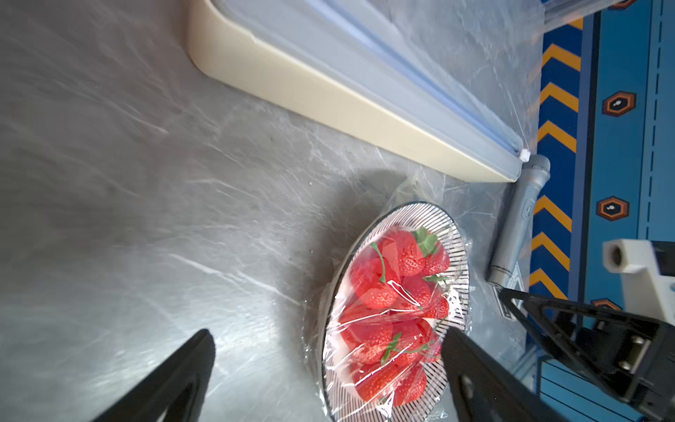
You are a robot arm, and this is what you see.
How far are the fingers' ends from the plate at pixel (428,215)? 15.8 cm
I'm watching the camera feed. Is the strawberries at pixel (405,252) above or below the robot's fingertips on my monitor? Above
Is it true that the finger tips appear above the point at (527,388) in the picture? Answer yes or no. Yes
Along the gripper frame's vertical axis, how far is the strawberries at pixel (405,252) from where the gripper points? 3.4 cm down
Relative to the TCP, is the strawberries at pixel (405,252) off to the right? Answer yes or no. Yes
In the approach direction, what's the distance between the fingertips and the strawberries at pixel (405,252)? 10.1 cm
